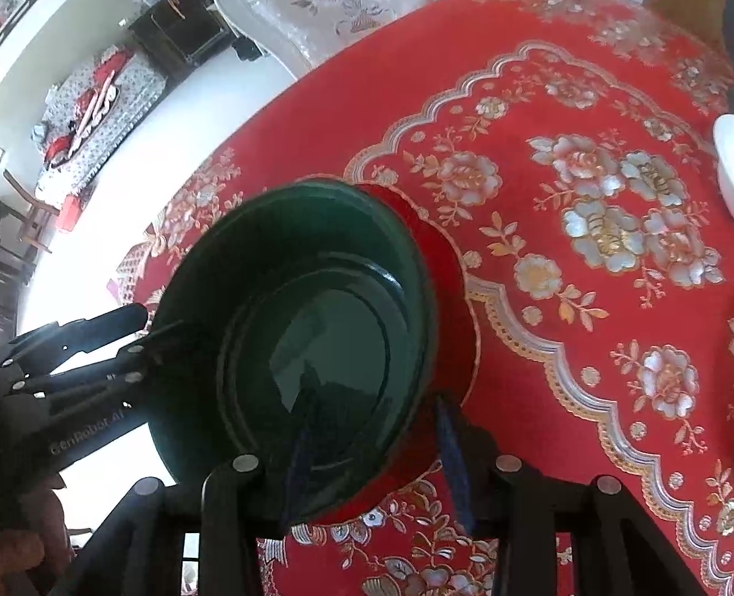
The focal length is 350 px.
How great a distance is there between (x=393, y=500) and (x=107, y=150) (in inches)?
132.44

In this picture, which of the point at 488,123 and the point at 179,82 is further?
the point at 179,82

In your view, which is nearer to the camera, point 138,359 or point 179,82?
point 138,359

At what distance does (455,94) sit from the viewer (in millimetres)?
262

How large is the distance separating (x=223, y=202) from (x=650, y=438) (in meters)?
0.386

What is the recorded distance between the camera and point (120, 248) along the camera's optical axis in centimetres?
166.5

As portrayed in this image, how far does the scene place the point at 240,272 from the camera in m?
0.210

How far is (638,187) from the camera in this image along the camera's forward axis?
0.185 metres

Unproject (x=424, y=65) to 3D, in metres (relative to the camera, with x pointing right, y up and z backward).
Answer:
(0.055, 0.234, -0.288)

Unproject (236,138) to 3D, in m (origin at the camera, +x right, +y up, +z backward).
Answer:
(-0.146, 0.178, -0.338)

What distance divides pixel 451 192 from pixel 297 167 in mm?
139

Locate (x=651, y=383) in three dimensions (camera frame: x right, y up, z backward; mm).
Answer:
(168, -49, -149)

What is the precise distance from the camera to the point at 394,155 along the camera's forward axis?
0.257m

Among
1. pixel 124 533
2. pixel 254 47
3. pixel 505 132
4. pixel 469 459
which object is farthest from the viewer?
pixel 254 47

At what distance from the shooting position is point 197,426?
0.575ft

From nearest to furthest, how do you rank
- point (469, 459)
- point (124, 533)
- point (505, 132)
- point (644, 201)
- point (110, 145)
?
point (124, 533)
point (469, 459)
point (644, 201)
point (505, 132)
point (110, 145)

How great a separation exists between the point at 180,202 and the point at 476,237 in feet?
1.006

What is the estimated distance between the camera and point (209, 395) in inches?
7.72

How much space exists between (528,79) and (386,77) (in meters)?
0.139

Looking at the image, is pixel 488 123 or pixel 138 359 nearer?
pixel 138 359

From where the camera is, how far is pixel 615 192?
191 millimetres

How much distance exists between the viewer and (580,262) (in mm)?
187

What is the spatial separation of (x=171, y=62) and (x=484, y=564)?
11.096 ft
